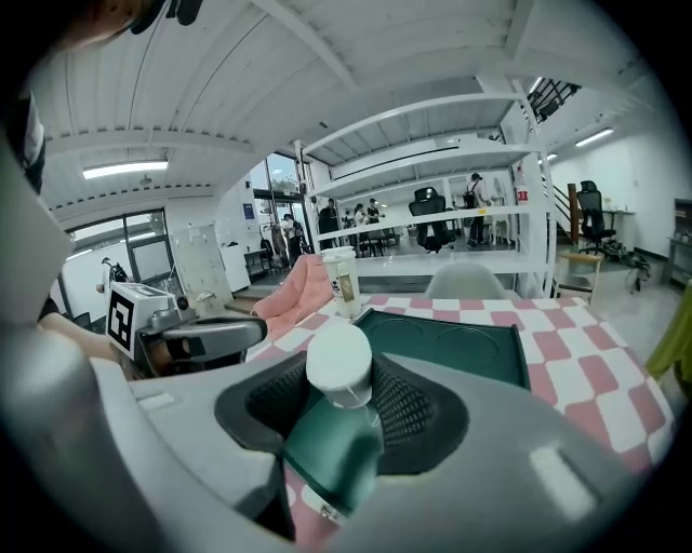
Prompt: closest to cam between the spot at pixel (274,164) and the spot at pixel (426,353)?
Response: The spot at pixel (426,353)

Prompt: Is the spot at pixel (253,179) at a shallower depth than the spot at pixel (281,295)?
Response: No

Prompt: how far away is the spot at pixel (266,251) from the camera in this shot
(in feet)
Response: 15.1 ft

